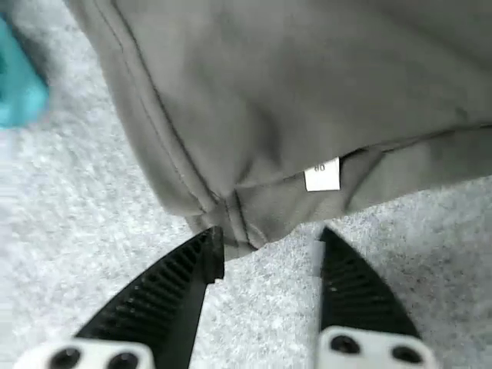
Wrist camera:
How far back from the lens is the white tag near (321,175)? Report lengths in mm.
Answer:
169
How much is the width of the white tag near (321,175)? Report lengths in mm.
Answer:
17
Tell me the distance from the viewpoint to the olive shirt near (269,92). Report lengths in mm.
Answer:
161
